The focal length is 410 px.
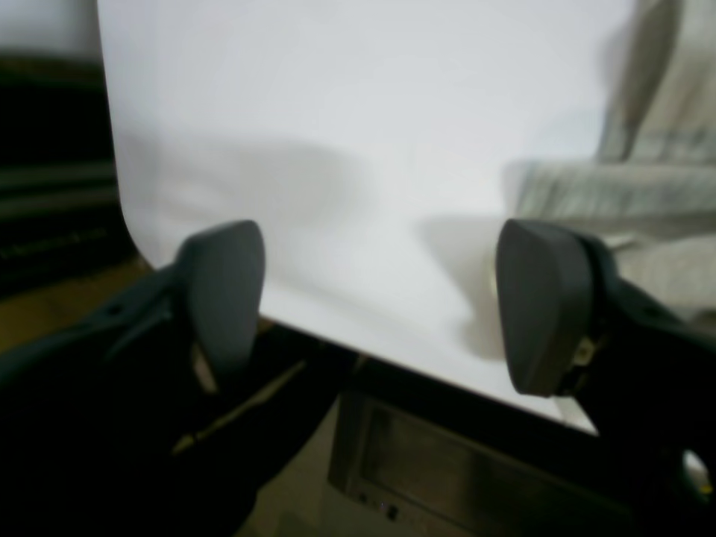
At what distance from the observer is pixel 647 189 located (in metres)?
0.133

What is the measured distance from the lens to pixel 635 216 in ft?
0.450

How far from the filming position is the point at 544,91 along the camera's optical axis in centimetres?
14.2

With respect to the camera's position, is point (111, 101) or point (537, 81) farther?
point (111, 101)

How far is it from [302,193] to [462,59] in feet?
0.314

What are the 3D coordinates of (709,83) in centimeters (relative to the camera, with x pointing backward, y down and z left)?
(-11.6, -5.7, -10.9)

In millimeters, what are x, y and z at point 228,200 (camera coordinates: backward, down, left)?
(-230, -37, 70)

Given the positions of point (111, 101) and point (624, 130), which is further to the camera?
point (111, 101)

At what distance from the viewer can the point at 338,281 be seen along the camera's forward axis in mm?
211

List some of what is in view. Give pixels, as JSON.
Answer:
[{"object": "dark box", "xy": [428, 463]}]

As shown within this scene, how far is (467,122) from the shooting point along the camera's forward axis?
0.517 feet

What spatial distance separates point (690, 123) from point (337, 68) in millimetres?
135

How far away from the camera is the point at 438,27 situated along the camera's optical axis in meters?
0.153

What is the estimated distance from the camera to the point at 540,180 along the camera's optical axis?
15.0 centimetres

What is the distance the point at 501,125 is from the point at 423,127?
0.105ft

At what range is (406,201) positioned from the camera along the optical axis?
180 millimetres

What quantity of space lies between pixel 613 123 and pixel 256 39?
0.158m
